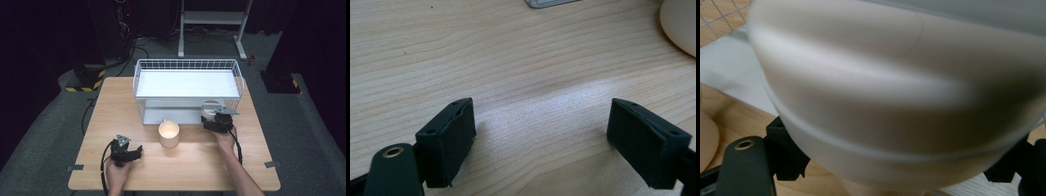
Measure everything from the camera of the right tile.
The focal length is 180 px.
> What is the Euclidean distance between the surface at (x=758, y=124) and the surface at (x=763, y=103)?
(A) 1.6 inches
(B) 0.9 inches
(B)
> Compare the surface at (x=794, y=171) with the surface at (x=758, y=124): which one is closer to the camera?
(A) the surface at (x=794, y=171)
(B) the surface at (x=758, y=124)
(A)
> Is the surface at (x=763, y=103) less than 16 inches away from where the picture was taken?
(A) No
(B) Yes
(B)
